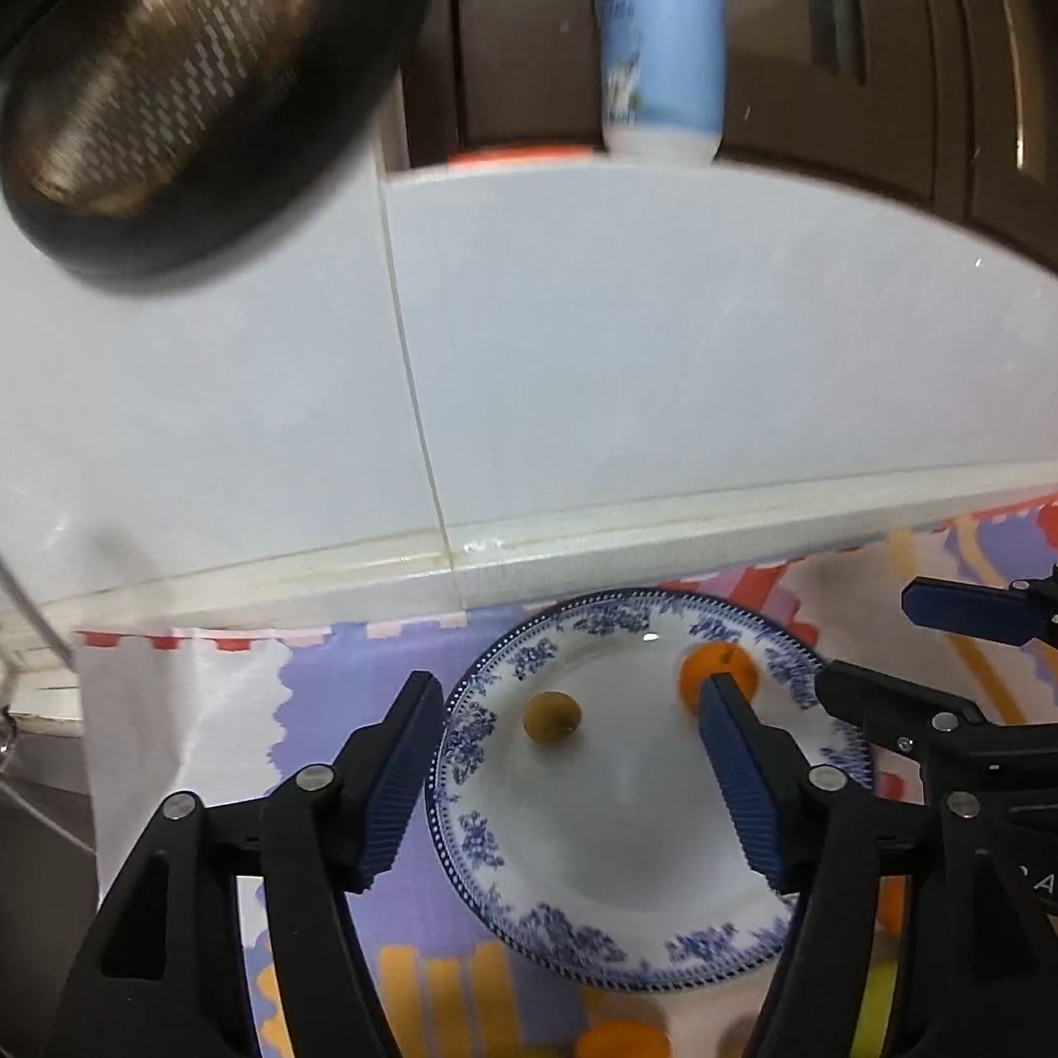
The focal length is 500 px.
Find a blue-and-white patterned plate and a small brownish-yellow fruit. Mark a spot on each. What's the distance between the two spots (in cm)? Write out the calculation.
Blue-and-white patterned plate: at (624, 935), depth ≈ 15.9 cm
Small brownish-yellow fruit: at (552, 717), depth ≈ 22.7 cm
Gap in the image plane ≈ 8.3 cm
Depth gap = 22.7 − 15.9 = 6.8 cm
Straight-line distance = √(gap in the image plane² + depth gap²) = √(8.3² + 6.8²) = 10.7 cm
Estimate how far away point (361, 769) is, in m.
0.08
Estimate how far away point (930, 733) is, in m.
0.09
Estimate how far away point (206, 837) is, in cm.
5.8
